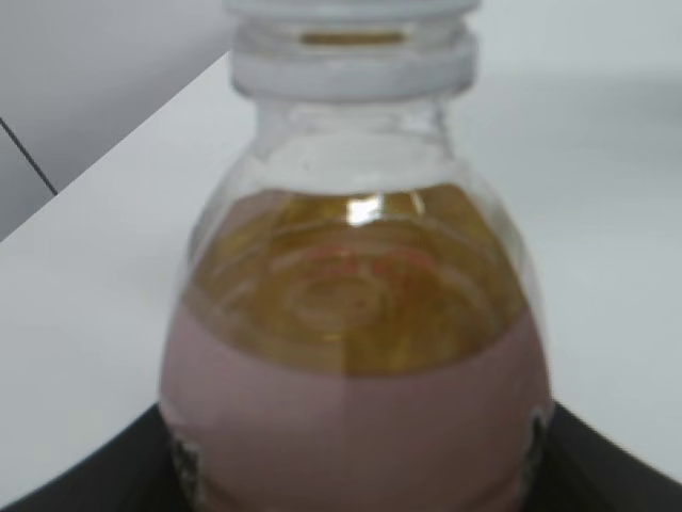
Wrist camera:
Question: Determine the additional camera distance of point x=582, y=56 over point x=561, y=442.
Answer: Approximately 0.358m.

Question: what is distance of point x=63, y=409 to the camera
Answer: Around 0.285m.

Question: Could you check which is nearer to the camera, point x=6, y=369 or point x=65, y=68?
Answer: Point x=6, y=369 is nearer.

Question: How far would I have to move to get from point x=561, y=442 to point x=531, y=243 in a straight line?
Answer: Roughly 0.231m in a straight line.

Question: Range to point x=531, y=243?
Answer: I'd say 0.299m.

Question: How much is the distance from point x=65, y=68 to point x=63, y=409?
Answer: My estimate is 0.391m.

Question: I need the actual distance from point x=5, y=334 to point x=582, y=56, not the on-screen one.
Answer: Approximately 0.479m.

